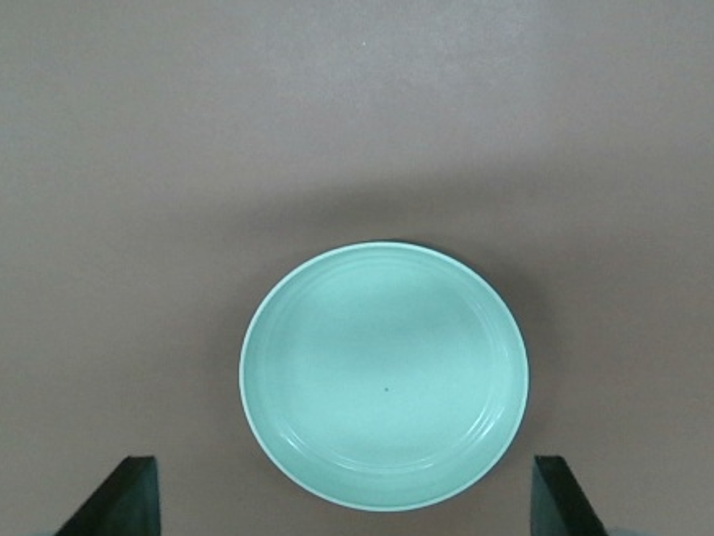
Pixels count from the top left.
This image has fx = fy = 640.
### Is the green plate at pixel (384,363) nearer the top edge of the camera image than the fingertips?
yes

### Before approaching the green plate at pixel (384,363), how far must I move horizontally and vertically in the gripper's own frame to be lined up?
0.8cm right, then 5.7cm down

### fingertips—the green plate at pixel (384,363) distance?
29.0cm

